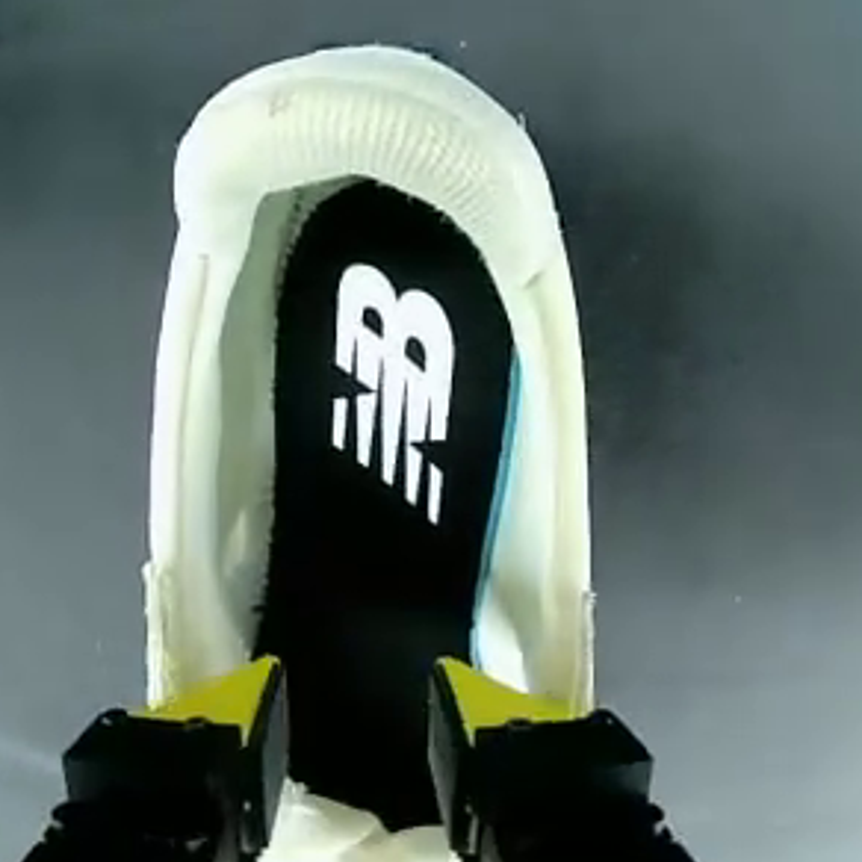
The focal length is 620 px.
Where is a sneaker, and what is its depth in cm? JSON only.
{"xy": [370, 497], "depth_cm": 15.1}
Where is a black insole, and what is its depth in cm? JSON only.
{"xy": [391, 320], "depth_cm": 13.8}
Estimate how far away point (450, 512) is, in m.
0.147
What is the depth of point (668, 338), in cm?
17.5
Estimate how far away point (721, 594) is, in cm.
19.8
